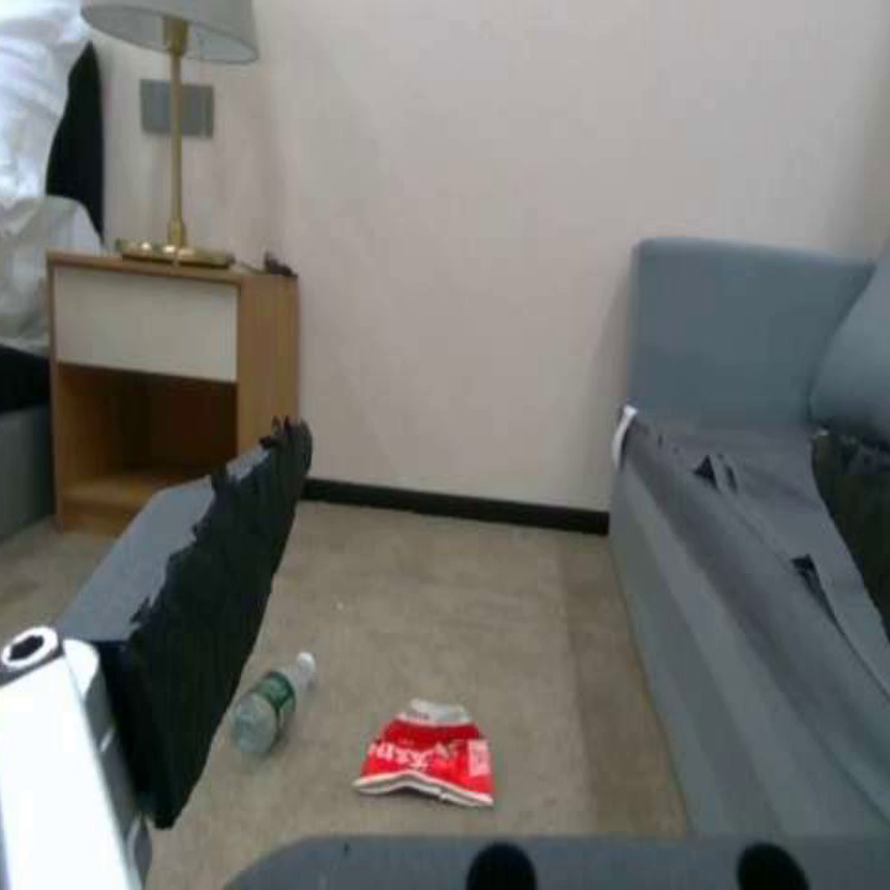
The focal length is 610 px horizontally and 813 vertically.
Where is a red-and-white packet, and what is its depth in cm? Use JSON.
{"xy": [432, 752], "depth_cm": 77.9}
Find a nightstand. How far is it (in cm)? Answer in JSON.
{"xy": [172, 356], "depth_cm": 122.0}
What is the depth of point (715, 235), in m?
1.491
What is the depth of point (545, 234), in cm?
150.5
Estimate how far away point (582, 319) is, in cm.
153.0
